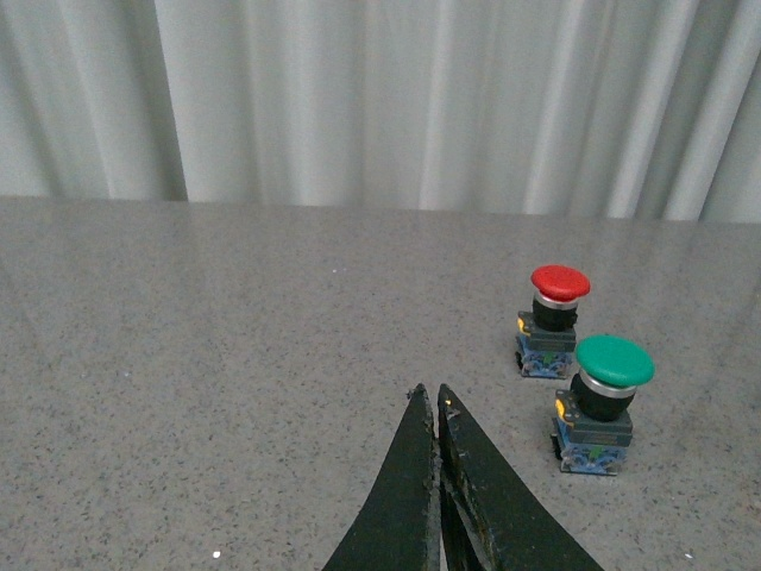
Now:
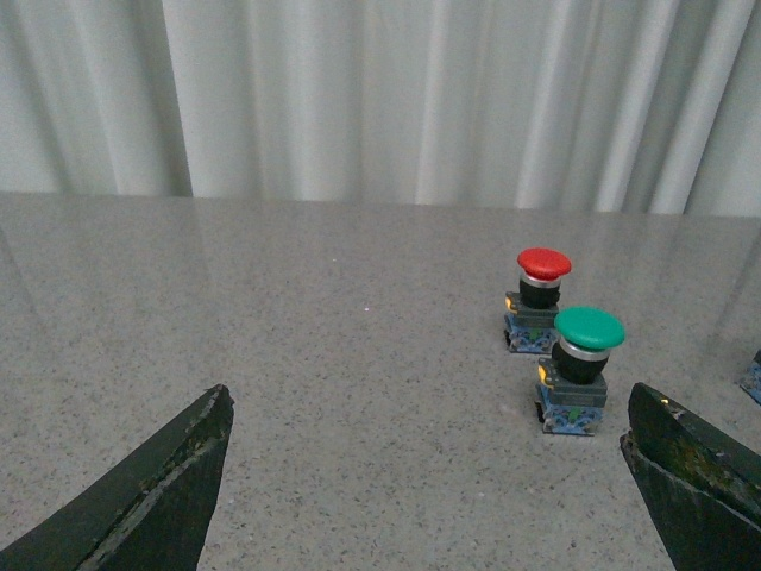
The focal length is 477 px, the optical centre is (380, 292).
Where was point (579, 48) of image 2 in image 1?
[593, 46]
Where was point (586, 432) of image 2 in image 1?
[608, 471]
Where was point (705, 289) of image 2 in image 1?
[728, 304]
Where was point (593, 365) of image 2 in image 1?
[618, 402]
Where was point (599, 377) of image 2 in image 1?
[624, 414]
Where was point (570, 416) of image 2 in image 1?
[590, 455]
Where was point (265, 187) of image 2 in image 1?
[263, 191]
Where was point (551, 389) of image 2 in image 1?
[570, 426]
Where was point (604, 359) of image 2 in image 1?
[630, 396]
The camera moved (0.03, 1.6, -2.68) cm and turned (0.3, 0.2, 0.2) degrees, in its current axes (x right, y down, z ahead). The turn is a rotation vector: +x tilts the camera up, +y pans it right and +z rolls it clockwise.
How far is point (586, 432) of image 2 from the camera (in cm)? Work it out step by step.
Match in image 1: (608, 471)
Lens distortion: small
Without the rotation = (608, 471) rotated by (-0.3, -0.2, -0.2) degrees = (607, 473)
Parallax in y = 473 - 432 = 41 px
Pixels from centre = 473 - 292 = 181 px
Depth = (focal length · move down - pixels from centre · move ahead) / parallax = (477 · 1.6 - 181 · (-2.68)) / 41 = (763.2 - (-485.08)) / 41 = 1248.28 / 41 = 30.4 cm
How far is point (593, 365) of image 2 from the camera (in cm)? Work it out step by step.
Match in image 1: (618, 402)
Lens distortion: small
Without the rotation = (618, 402) rotated by (-0.3, -0.2, -0.2) degrees = (617, 404)
Parallax in y = 404 - 365 = 39 px
Pixels from centre = 404 - 292 = 112 px
Depth = (focal length · move down - pixels from centre · move ahead) / parallax = (477 · 1.6 - 112 · (-2.68)) / 39 = (763.2 - (-300.16)) / 39 = 1063.36 / 39 = 27.3 cm
